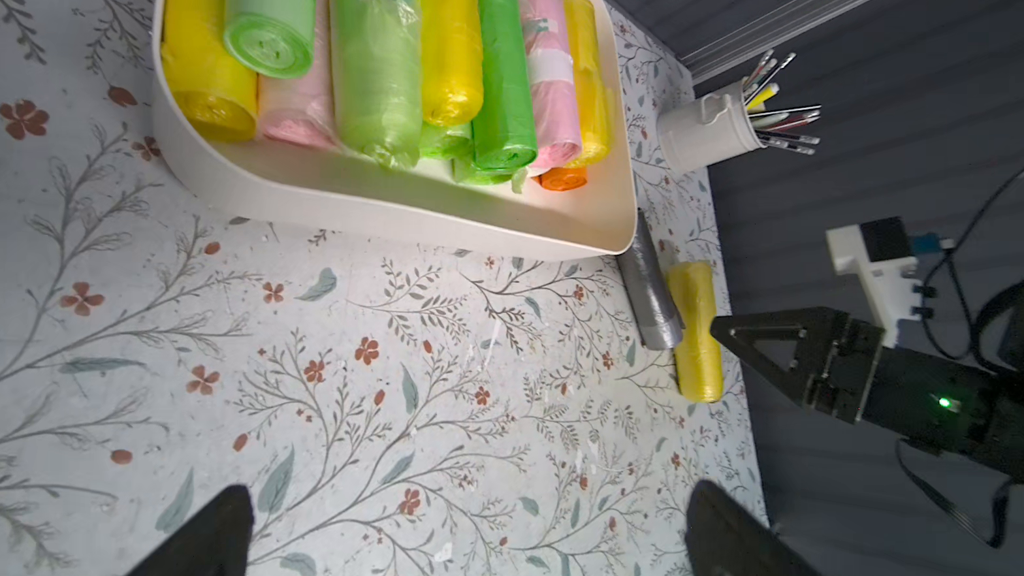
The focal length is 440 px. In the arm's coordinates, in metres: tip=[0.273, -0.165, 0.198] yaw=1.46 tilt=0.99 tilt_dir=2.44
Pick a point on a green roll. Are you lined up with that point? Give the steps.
Green roll: at (377, 51)
Spot straight below the gripper: (238, 445)
Gap right in the image ≈ 0.017 m
Gap up in the image ≈ 0.180 m
Image right, in the arm's axes = (cos(yaw), sin(yaw)) = (cos(1.46), sin(1.46)) = (0.111, 0.994)
Image up, in the arm's axes = (-sin(yaw), cos(yaw)) = (-0.994, 0.111)
Move = gap right * image right + gap up * image up = 0.017 * (0.111, 0.994) + 0.180 * (-0.994, 0.111) = (-0.177, 0.037) m
New position = tip + move = (0.273, -0.165) + (-0.177, 0.037) = (0.096, -0.128) m
Length of the move = sqrt((-0.177)^2 + 0.037^2) = 0.181 m
Lined up (within 0.02 m)? 0.181 >= 0.02, so no
